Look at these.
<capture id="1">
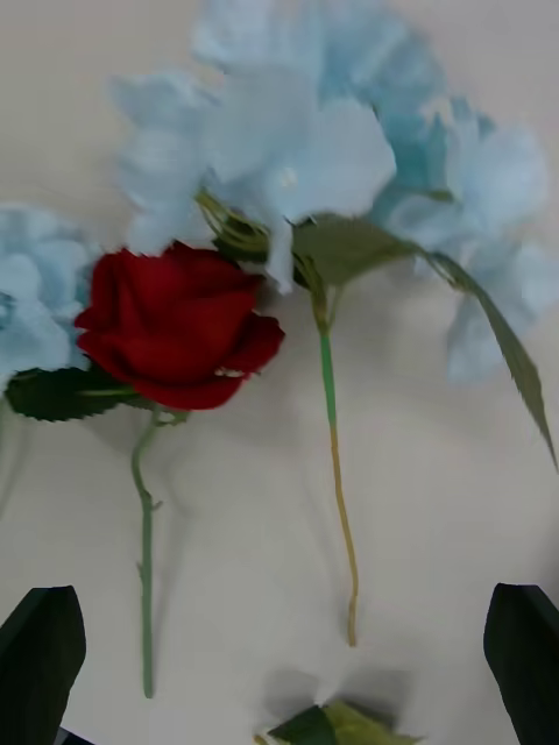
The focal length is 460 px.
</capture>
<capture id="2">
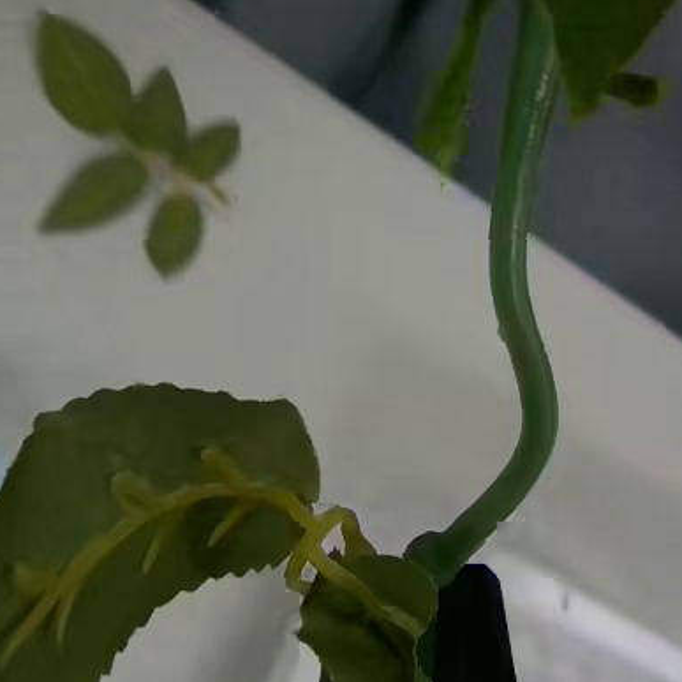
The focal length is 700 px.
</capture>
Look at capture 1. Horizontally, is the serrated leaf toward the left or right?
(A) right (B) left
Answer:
(B) left
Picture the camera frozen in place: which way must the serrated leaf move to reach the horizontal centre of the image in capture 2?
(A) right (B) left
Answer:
(A) right
